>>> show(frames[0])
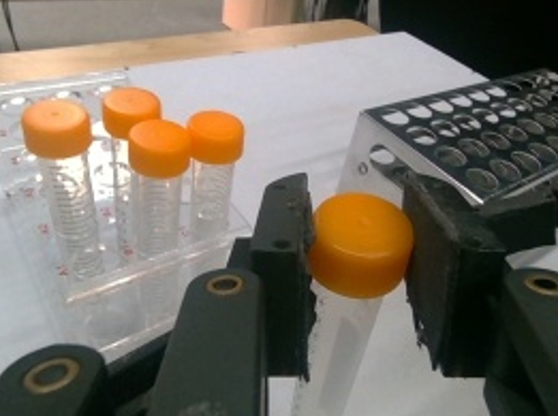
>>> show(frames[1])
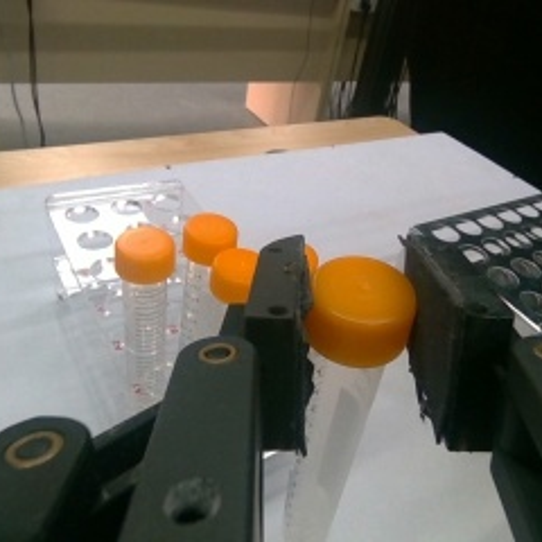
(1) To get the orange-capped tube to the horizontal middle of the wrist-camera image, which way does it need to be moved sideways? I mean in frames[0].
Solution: right
